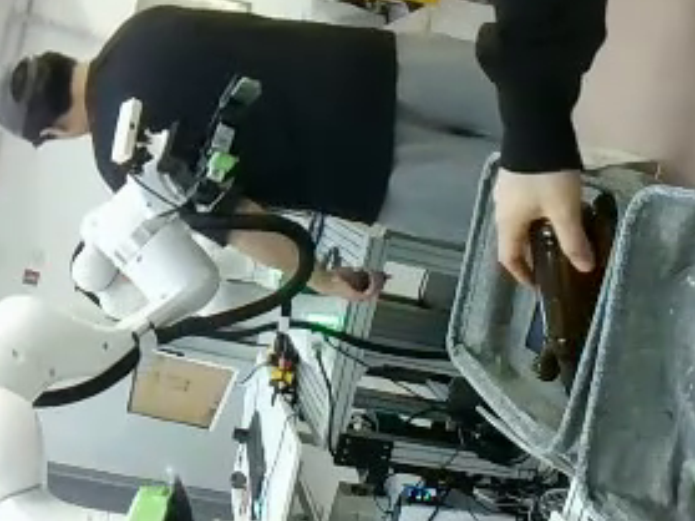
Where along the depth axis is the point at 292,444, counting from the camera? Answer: 246.9cm.
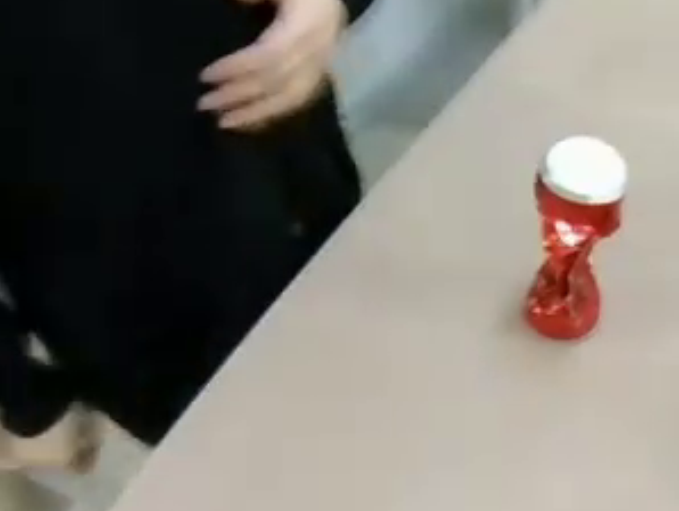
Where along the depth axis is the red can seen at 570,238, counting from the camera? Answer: 45.9cm.
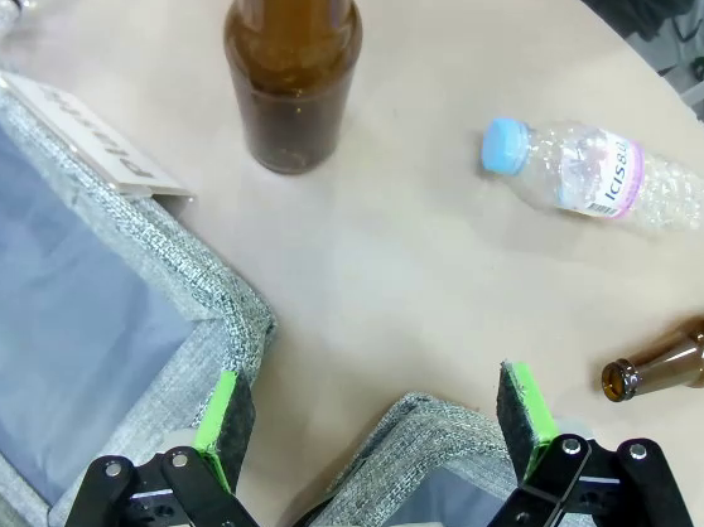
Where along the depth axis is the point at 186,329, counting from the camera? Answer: 23.3cm.
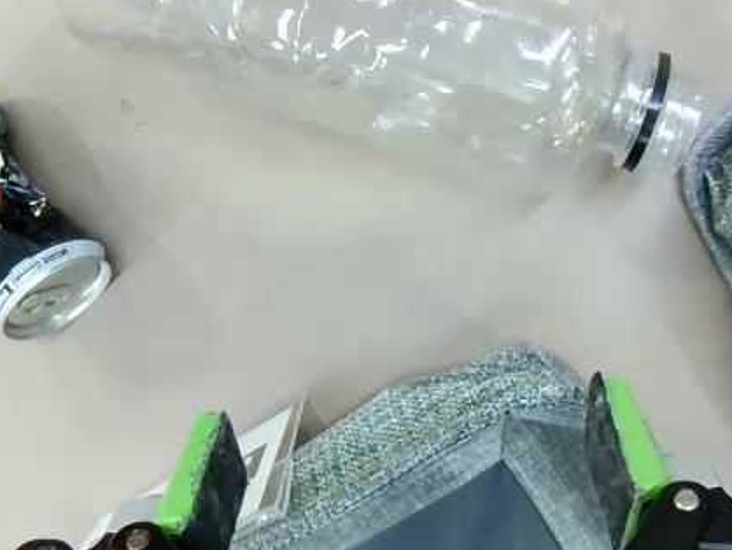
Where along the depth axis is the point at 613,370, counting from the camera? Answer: 23.1cm.
